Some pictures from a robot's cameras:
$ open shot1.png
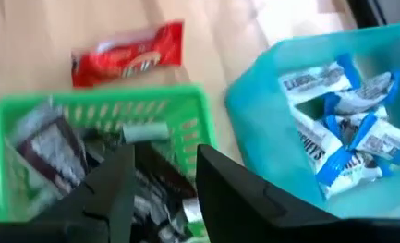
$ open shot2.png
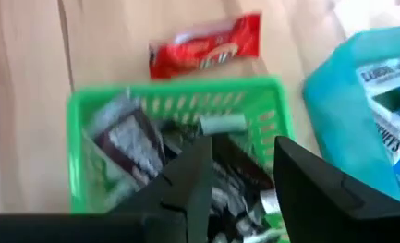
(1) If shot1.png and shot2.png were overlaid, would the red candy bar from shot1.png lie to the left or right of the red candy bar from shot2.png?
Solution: Left.
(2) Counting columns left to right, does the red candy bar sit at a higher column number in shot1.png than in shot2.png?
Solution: No.
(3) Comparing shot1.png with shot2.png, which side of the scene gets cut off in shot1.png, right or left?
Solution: Left.
